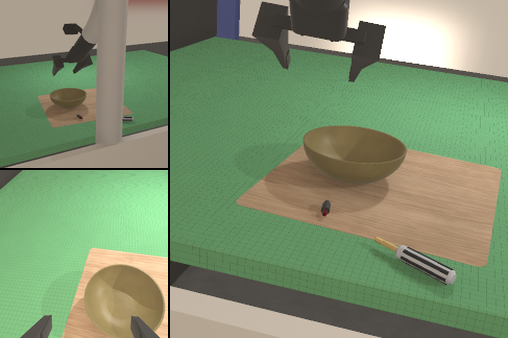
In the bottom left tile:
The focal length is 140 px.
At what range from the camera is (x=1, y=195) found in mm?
716

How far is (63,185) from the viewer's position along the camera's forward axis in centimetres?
73.0

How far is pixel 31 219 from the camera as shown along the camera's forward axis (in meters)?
0.566

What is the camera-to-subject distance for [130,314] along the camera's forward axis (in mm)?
298

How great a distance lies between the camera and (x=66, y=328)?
299mm

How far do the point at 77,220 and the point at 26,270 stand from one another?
0.815 ft

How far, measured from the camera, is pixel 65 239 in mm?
473

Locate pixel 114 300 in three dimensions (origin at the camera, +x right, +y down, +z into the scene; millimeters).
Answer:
(70, 107, 320)

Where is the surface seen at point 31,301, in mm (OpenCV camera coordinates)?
(-124, 112, 348)

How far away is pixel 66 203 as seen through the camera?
614 millimetres

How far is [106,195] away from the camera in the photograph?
630mm

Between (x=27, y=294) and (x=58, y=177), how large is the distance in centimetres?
68.5

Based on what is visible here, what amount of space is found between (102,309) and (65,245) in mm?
228

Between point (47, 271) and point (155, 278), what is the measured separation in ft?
0.933

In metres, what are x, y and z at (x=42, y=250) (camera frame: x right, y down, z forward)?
(-0.128, -0.012, 0.453)

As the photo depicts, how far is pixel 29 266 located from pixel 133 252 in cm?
30.0

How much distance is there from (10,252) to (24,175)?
24.07 inches

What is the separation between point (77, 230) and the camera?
496 millimetres
